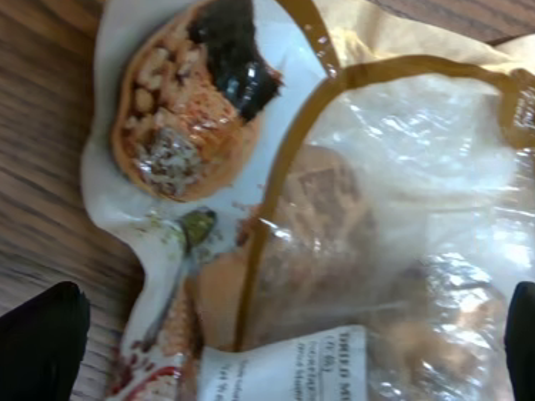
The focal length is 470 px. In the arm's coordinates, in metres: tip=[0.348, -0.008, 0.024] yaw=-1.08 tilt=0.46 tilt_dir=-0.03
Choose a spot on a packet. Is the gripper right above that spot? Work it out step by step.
Packet: at (327, 200)
Spot straight below the gripper: (263, 269)
Offset right in the picture ~ 0.018 m
Offset up in the picture ~ 0.017 m
Picture right, in the arm's axes = (cos(yaw), sin(yaw)) = (cos(-1.08), sin(-1.08)) = (0.471, -0.882)
Picture up, in the arm's axes = (-sin(yaw), cos(yaw)) = (0.882, 0.471)
Move = offset right * picture right + offset up * picture up = 0.018 * (0.471, -0.882) + 0.017 * (0.882, 0.471) = (0.023, -0.008) m
New position = tip + move = (0.348, -0.008) + (0.023, -0.008) = (0.371, -0.016) m
Length of the move = sqrt(0.023**2 + (-0.008)**2) = 0.024 m
Lined up (within 0.02 m)? 0.024 >= 0.02, so no
